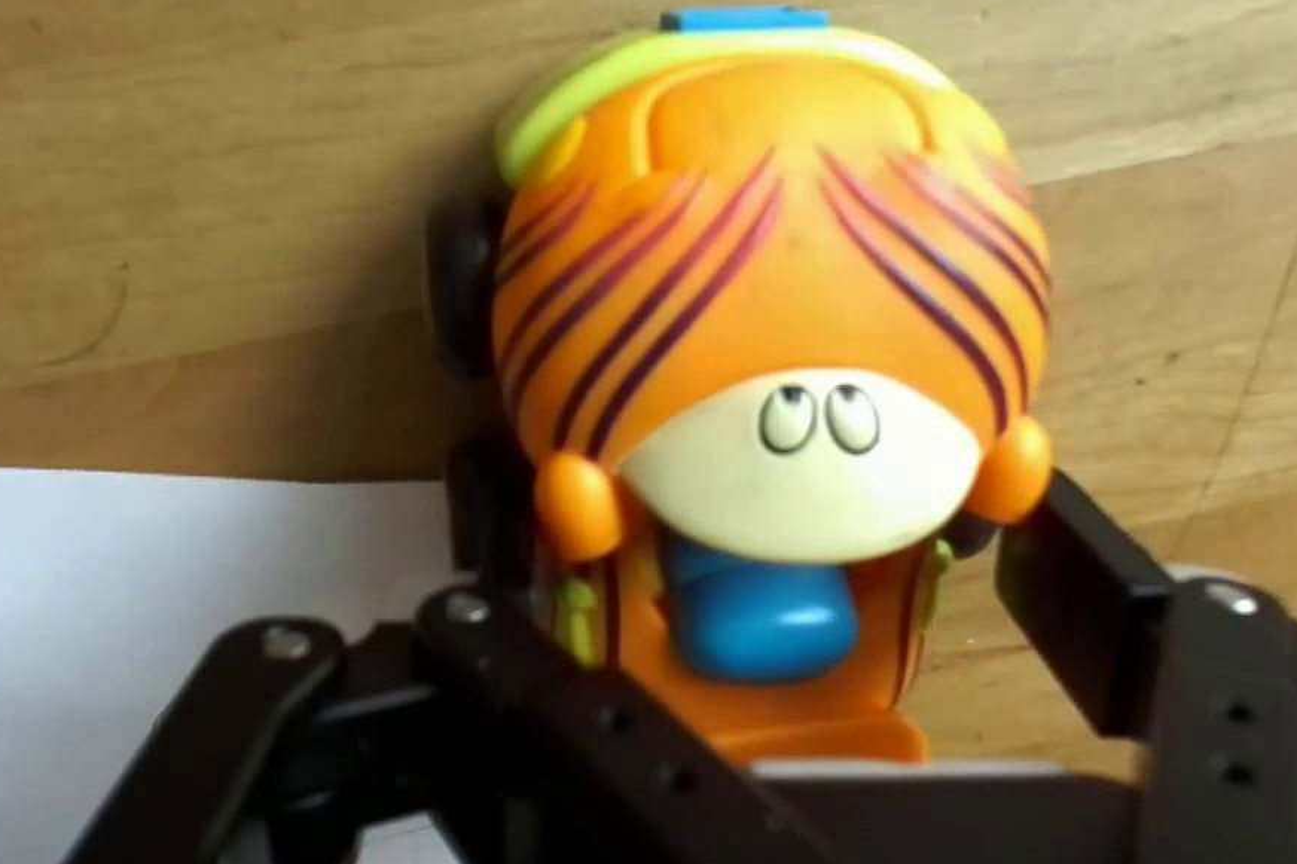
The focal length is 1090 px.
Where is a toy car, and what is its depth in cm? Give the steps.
Pixel: (742, 301)
Opposite edges: (495, 387), (1039, 382)
Apparent size = sqrt((1039 - 495)^2 + (387 - 382)^2) = 544 px
Real size ≈ 7.1 cm
Distance from the camera = focal length * real size / apparent size = 1090 * 7.1 / 544 = 14.2 cm
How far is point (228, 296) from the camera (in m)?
0.186
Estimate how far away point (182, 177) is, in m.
0.176
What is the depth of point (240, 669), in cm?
10.9
